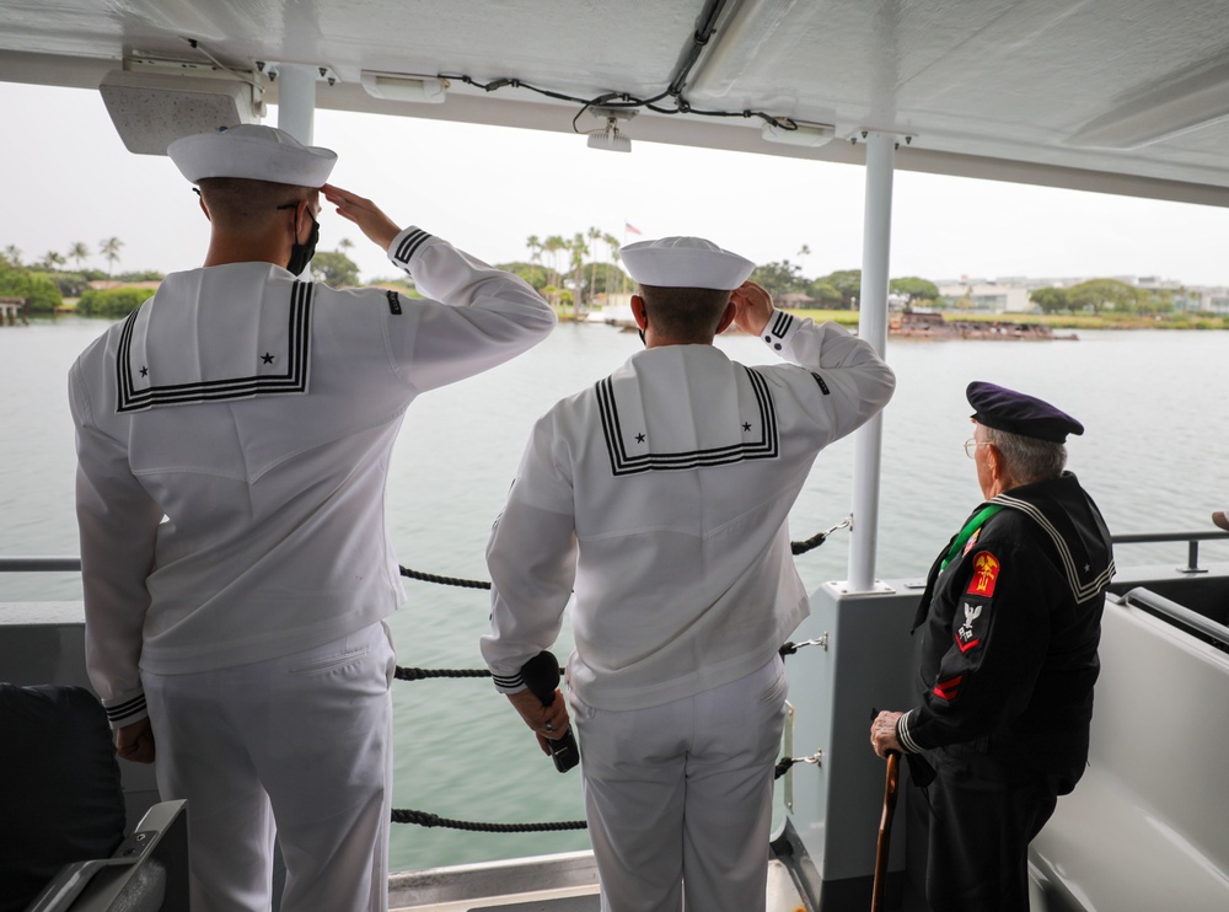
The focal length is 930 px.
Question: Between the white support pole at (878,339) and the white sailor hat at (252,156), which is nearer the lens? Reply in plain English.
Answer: The white sailor hat is closest.

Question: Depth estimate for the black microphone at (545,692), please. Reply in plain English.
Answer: Depth: 1.66 metres.

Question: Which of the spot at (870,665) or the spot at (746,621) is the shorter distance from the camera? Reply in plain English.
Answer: That would be the spot at (746,621).

